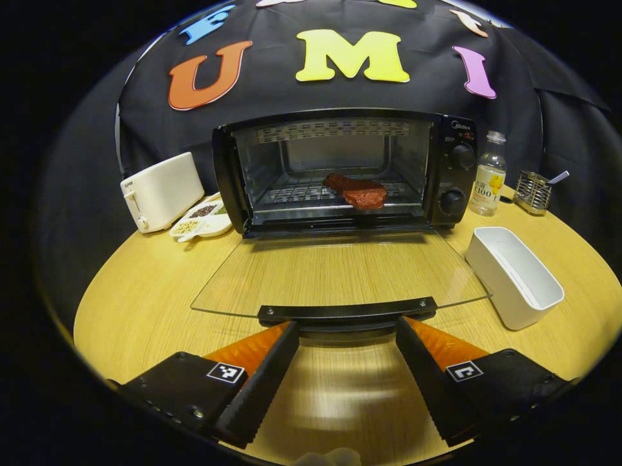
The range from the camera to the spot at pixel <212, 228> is 34 centimetres.
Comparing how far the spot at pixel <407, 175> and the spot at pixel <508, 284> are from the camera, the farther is the spot at pixel <407, 175>.
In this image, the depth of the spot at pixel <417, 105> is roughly 43 centimetres.
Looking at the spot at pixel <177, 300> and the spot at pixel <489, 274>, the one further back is the spot at pixel <177, 300>.
